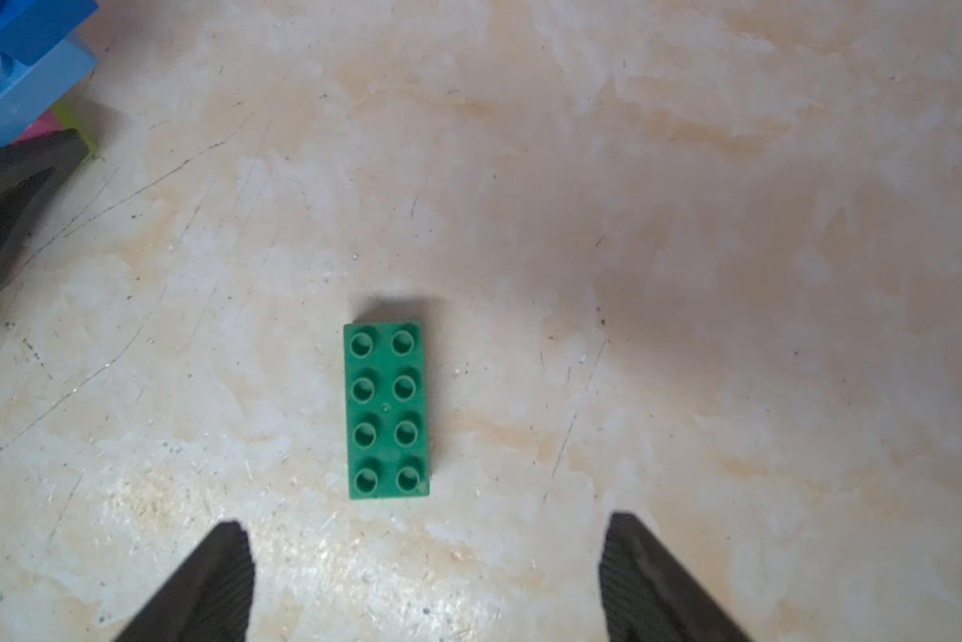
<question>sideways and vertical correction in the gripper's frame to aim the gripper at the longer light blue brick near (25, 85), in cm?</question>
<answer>14.0 centimeters to the left; 5.5 centimeters up</answer>
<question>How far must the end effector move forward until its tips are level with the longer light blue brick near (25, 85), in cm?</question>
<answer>13.1 centimeters</answer>
